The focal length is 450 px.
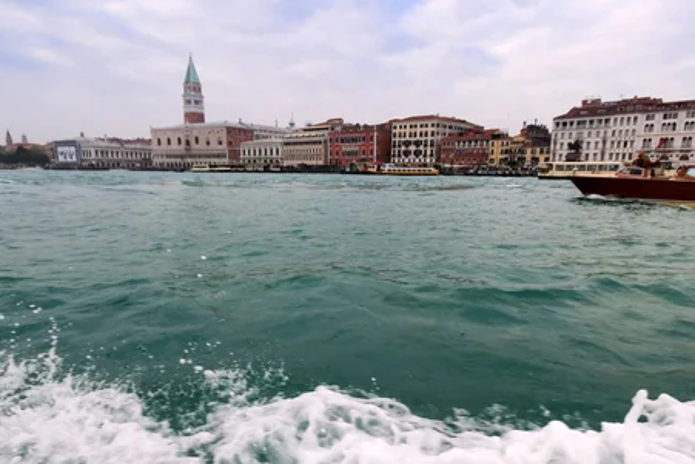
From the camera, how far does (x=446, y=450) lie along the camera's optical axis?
7.77 ft

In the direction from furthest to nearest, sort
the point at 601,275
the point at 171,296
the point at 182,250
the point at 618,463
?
the point at 182,250 → the point at 601,275 → the point at 171,296 → the point at 618,463

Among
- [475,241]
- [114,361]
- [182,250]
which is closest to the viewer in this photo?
[114,361]

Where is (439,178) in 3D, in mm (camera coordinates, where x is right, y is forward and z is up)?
(12035, 58626, 6941)

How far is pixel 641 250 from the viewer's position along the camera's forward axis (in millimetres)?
8712

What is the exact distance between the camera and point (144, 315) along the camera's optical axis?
459 cm

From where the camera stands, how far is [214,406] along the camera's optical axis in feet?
9.30

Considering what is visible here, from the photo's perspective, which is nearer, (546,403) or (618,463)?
(618,463)

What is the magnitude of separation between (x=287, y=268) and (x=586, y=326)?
165 inches

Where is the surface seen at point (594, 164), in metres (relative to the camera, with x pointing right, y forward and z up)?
(29.01, 52.86, 7.91)

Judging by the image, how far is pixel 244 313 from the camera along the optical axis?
472 cm

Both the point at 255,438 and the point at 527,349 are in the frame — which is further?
the point at 527,349

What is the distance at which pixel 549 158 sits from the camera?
224 feet

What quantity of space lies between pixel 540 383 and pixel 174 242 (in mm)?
7982

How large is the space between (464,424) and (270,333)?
82.4 inches

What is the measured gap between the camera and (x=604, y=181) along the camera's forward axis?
20.4 m

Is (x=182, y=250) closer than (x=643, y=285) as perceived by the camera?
No

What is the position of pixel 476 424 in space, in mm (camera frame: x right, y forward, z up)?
(767, 2614, -1144)

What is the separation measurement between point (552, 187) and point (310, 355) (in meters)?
39.8

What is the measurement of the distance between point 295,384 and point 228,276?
3.52 meters

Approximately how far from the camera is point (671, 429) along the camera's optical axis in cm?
252

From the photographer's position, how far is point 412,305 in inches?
197

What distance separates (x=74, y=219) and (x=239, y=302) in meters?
10.7
